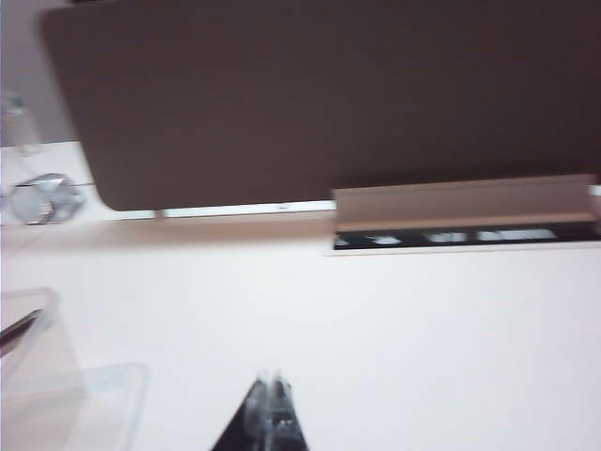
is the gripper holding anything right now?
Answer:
no, nothing
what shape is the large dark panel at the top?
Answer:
rectangular with rounded corners
How far is the surface at (206, 194) beyond the surface at (569, 326) as seen from the camera? Measure in cm. Format: JSON
Answer:
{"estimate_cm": 30.3}
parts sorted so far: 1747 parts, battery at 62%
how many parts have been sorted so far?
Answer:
1747 parts
If I'm looking through this camera, how far away is the spot at (465, 202)? Measure in cm. Format: JSON
Answer:
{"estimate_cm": 63.9}
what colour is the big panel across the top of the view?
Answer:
dark brown
